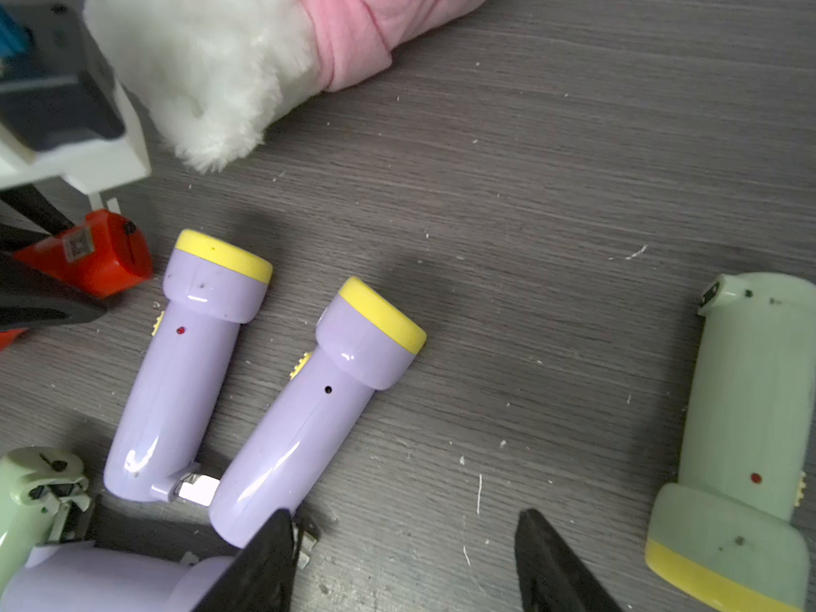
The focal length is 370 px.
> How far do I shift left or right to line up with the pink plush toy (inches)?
Just about 2.9in left.
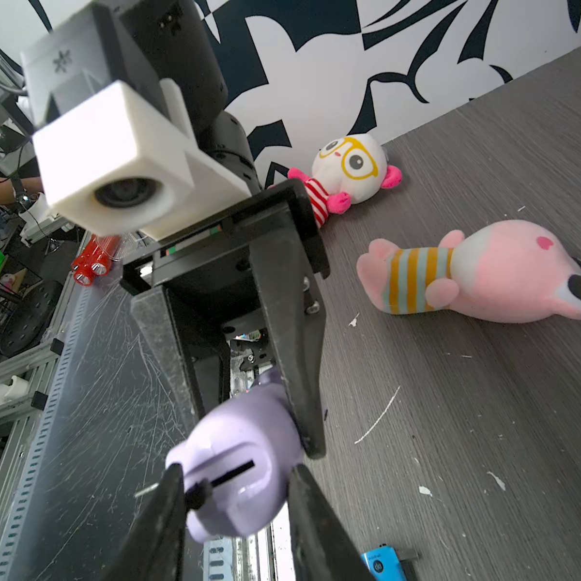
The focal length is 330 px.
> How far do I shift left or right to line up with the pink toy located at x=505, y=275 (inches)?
Just about 9.4in right.
